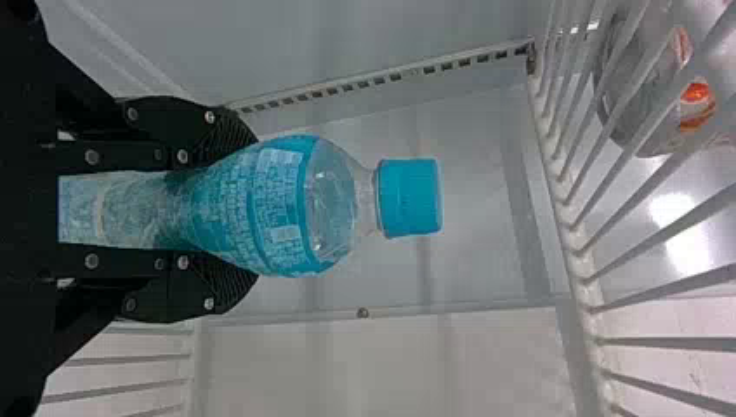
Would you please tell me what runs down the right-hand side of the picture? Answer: A white wire rack
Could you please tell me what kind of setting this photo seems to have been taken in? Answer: It appears to be the inside of a white refrigerator or display cooler with wire rack shelves.
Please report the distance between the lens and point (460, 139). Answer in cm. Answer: 31.1
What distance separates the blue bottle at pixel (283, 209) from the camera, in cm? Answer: 10.9
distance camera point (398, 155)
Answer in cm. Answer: 32.2
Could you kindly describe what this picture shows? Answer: A black robotic gripper is holding a clear plastic bottle with a blue label and blue cap between white wire racks, with another clear, orange-marked container partly visible behind the rack at the upper right.
